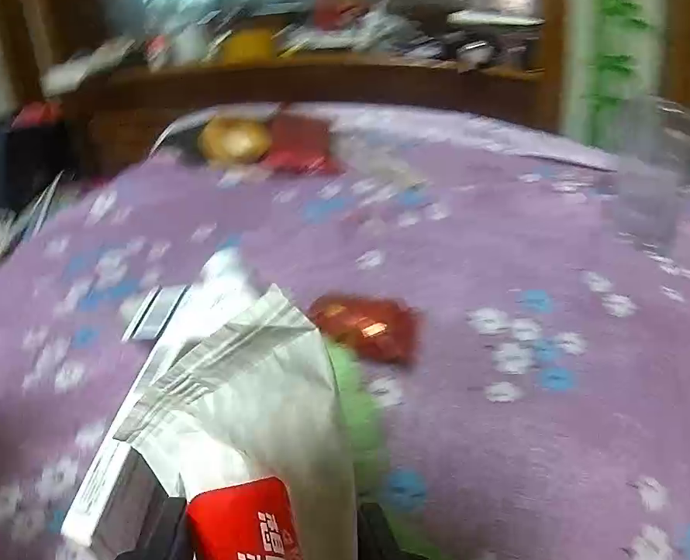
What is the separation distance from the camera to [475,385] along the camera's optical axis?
10.39 inches

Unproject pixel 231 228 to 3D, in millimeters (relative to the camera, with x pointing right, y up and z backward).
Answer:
(-101, 48, -422)

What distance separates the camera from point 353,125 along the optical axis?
2.189 ft

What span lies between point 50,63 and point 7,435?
129.7 centimetres

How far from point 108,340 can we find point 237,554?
0.250 meters

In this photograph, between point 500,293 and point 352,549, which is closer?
point 352,549

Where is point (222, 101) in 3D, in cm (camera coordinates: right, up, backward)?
(-24.4, 39.5, -95.1)

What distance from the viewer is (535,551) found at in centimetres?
17.7

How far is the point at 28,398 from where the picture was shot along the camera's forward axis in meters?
0.249

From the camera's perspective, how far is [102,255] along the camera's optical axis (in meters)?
0.394

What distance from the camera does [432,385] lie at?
10.36 inches

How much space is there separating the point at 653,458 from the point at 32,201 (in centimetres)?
140.8

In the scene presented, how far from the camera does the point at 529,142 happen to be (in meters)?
0.628

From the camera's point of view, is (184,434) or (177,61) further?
(177,61)

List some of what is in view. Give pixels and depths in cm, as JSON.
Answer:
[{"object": "white-and-red packet", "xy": [271, 474], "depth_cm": 9.8}, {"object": "purple worktop", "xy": [589, 435], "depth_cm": 23.3}]

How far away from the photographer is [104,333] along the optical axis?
30.2 cm

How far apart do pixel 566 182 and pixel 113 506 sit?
0.575m

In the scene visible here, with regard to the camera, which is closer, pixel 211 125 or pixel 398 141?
pixel 211 125
